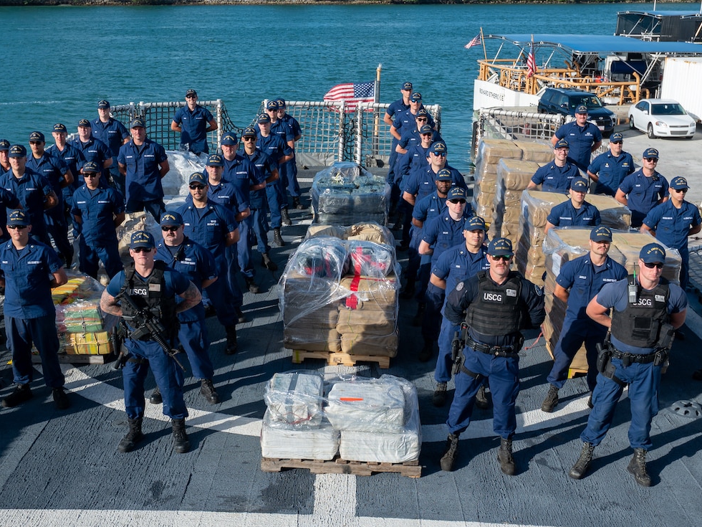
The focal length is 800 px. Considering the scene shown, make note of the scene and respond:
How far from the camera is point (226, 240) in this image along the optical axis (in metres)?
9.28

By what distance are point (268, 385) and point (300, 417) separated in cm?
45

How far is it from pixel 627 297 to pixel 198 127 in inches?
376

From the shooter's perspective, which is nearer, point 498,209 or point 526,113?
point 498,209

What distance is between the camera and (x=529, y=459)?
708cm

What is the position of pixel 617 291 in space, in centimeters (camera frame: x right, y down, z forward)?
(222, 23, 671)

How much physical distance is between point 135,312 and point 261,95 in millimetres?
38806

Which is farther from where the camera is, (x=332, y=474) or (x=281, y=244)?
(x=281, y=244)

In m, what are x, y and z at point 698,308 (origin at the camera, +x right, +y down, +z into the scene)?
(4.62, 0.60, 10.72)

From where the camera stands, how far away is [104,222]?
10.0 meters

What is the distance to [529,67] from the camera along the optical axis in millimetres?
30791

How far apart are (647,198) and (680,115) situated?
618 inches

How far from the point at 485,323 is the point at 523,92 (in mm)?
25067

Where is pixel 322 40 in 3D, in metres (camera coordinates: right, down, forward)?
(-2.66, -20.78, 75.69)

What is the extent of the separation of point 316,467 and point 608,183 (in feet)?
24.4

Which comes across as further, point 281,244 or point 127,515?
point 281,244

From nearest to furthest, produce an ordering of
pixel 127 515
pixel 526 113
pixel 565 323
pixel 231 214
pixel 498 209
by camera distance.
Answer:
pixel 127 515, pixel 565 323, pixel 231 214, pixel 498 209, pixel 526 113

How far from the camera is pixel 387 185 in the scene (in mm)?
12833

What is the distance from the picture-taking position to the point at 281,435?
654 centimetres

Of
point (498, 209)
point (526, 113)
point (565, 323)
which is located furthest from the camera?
point (526, 113)

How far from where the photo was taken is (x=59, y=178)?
1114 centimetres

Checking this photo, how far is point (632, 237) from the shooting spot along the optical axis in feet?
29.6

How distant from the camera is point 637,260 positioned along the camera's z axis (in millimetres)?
8313
